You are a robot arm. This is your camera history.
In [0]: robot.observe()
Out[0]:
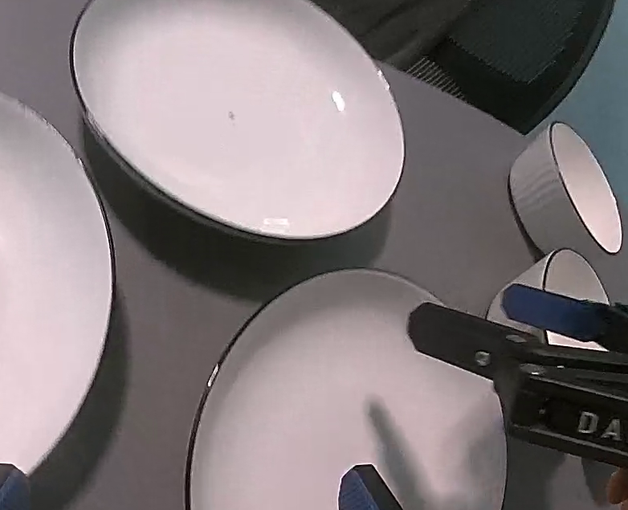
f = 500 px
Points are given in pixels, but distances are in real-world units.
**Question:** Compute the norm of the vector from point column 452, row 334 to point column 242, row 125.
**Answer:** 144 mm.

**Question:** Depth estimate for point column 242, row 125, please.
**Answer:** 238 mm.

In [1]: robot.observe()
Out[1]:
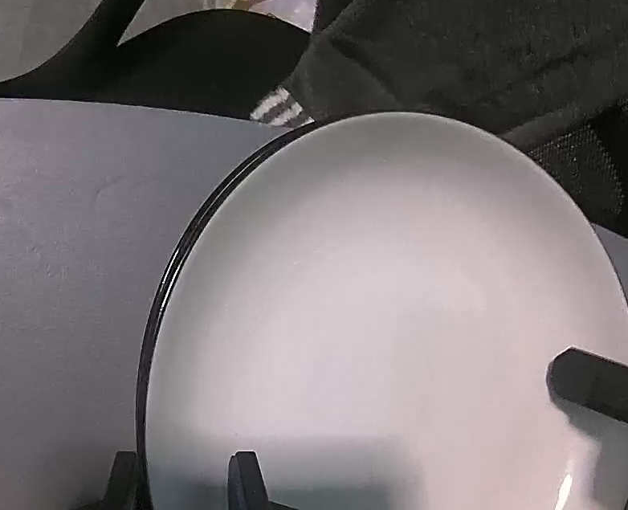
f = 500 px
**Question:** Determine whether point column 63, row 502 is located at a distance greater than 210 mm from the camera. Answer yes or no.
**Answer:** No.

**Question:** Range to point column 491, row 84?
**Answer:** 368 mm.

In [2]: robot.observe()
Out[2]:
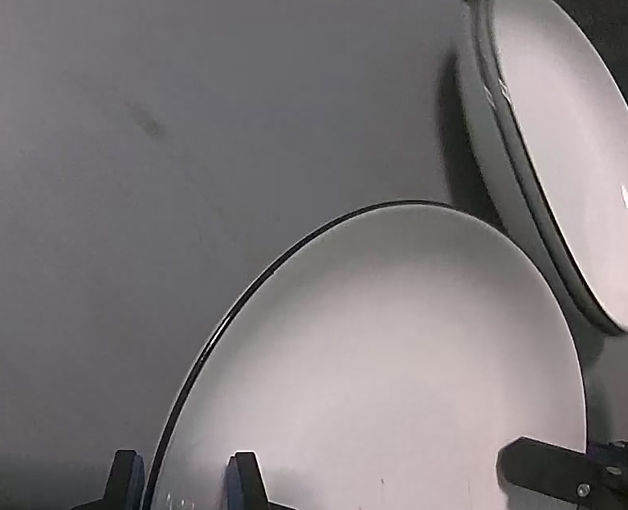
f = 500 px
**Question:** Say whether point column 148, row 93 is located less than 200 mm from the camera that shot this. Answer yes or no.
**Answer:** Yes.

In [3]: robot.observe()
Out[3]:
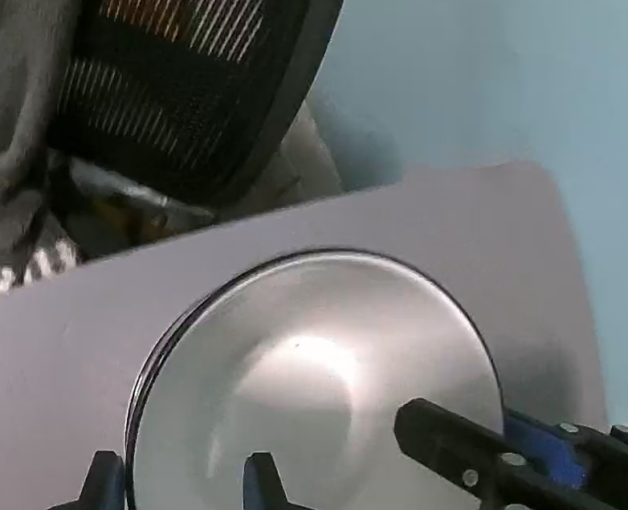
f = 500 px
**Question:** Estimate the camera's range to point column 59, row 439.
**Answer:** 165 mm.

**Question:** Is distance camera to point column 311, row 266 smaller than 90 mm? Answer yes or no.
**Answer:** No.

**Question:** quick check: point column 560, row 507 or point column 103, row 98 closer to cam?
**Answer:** Point column 560, row 507.

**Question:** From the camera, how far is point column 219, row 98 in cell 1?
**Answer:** 382 mm.

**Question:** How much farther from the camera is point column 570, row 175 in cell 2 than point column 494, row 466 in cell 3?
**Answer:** 116 mm.

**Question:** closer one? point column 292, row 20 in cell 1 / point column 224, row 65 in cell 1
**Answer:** Point column 224, row 65 in cell 1.

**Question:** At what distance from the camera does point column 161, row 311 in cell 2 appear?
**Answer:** 109 mm.

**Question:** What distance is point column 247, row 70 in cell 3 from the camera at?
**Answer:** 209 mm.

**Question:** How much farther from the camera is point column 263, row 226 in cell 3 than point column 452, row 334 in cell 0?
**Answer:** 70 mm.

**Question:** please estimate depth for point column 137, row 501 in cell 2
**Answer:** 87 mm.

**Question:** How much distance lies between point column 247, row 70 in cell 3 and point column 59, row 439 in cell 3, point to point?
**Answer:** 176 mm.

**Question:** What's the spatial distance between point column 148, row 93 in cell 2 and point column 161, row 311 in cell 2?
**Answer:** 57 mm.

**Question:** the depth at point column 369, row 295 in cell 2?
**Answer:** 137 mm.

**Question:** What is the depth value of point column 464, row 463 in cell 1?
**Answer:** 147 mm.

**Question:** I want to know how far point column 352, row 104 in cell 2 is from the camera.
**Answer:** 156 mm.

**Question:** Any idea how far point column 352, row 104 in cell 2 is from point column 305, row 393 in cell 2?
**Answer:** 91 mm.

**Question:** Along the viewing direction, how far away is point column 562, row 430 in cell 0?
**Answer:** 116 mm.

